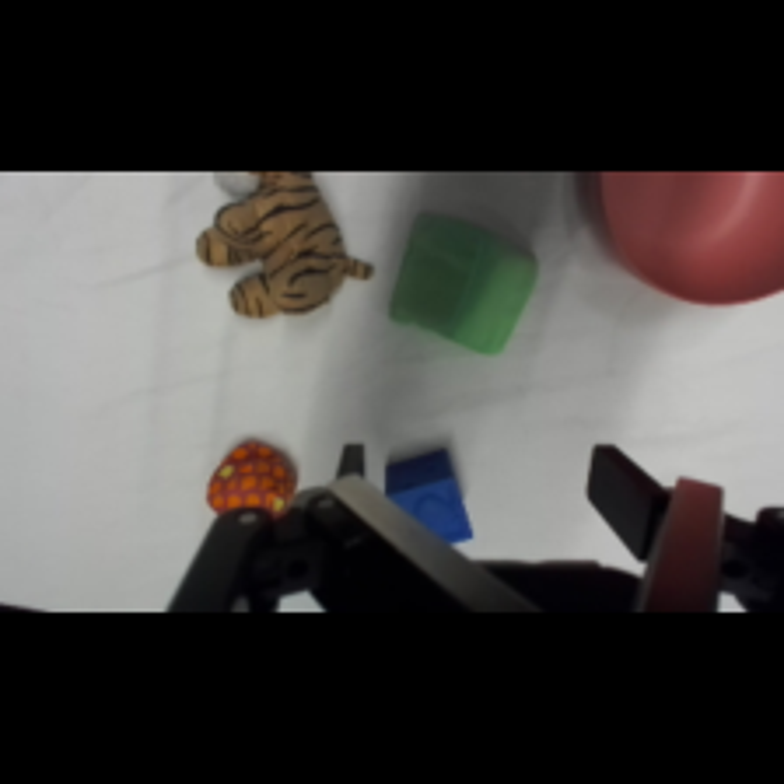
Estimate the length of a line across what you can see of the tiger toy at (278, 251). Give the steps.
Real size ≈ 7.5 cm
Edges: (242, 198), (314, 305)
Size in the image = √((314 - 242)² + (305 - 198)²) = 129 px
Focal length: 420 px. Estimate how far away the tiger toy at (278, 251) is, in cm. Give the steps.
Distance = focal length × real size / size in the image = 420 × 7.5 / 129 = 24.4 cm
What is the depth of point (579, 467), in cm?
37.4
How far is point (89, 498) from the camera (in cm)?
37.7
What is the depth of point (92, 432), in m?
0.359
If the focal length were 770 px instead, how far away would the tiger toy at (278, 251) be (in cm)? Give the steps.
Distance = focal length × real size / size in the image = 770 × 7.5 / 129 = 44.8 cm
